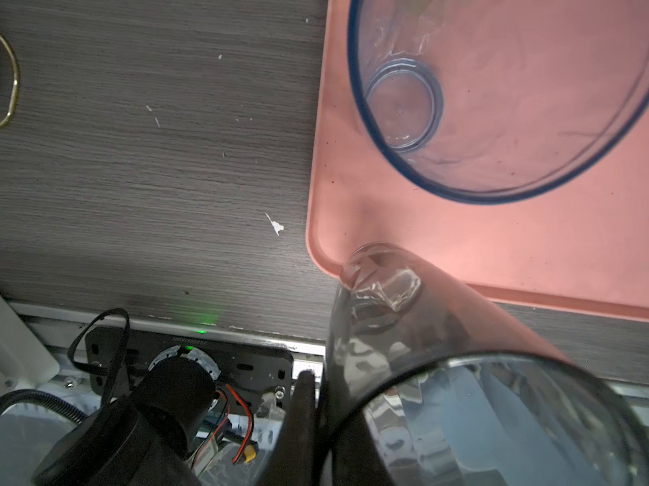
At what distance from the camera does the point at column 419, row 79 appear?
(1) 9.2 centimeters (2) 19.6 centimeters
(2) 19.6 centimeters
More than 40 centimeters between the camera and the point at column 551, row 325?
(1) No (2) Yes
(1) No
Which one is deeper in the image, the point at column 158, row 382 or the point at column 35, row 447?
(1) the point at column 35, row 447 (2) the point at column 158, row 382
(1) the point at column 35, row 447
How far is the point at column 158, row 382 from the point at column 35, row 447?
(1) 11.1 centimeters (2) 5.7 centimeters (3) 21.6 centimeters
(3) 21.6 centimeters
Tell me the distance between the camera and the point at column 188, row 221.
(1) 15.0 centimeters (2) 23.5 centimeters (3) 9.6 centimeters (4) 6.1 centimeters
(2) 23.5 centimeters
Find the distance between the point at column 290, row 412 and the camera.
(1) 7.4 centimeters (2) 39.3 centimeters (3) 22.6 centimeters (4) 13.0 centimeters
(1) 7.4 centimeters
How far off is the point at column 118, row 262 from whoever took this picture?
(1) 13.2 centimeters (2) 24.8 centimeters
(2) 24.8 centimeters
